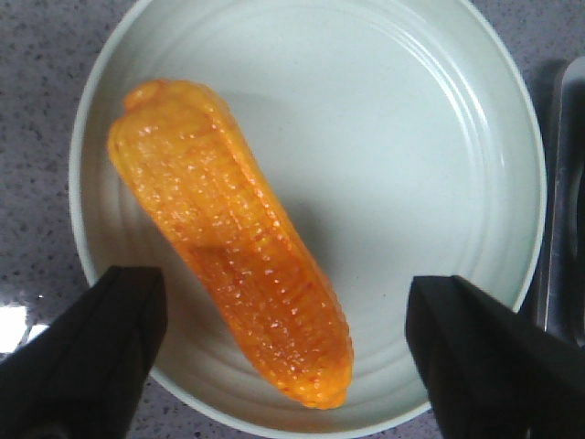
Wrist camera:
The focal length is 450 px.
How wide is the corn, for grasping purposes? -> 36 mm
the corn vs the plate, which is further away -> The plate
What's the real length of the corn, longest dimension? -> 129 mm
